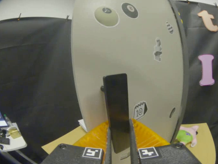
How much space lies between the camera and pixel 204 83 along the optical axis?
60.5cm

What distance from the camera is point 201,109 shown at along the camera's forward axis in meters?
0.653

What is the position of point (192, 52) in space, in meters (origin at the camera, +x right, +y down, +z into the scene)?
(0.680, -0.275, 0.619)

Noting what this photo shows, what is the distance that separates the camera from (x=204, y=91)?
2.029ft

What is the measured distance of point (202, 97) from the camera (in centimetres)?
63.3

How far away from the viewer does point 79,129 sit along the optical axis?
859mm

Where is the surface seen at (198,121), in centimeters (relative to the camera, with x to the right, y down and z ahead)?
(89.8, 48.8, 67.2)

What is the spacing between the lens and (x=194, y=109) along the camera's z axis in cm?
69.3

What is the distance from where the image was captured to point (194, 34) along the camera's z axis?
557 mm

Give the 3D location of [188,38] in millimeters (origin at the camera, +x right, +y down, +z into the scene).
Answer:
(653, -417, 602)

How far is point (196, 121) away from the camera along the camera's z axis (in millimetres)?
689

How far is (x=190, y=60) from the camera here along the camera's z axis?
64.5cm
